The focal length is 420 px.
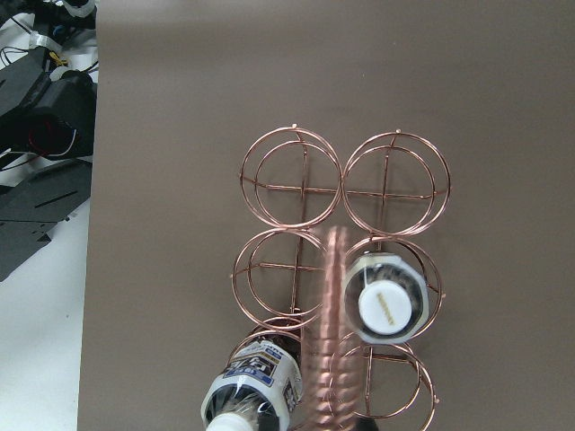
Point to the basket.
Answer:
(342, 233)

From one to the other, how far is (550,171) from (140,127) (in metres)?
0.453

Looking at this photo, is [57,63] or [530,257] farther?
[57,63]

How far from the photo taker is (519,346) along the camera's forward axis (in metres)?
0.432

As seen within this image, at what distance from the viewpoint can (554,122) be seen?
1.437ft

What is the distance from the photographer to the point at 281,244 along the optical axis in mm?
465

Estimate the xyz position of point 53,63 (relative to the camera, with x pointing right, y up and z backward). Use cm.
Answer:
(-32.9, 21.7, -58.5)

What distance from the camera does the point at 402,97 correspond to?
45.7 cm

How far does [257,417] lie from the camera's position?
0.967 feet

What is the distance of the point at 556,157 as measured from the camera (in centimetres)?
43.6

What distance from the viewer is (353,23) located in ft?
1.530

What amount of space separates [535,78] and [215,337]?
44.6 centimetres

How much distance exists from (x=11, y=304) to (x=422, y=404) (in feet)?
1.876

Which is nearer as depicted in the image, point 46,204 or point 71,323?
point 46,204

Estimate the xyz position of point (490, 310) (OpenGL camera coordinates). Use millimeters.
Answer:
(211, -97, -437)

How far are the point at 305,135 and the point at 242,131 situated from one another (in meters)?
0.072

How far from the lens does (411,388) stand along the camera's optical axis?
443mm

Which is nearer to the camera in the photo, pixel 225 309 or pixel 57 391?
pixel 225 309
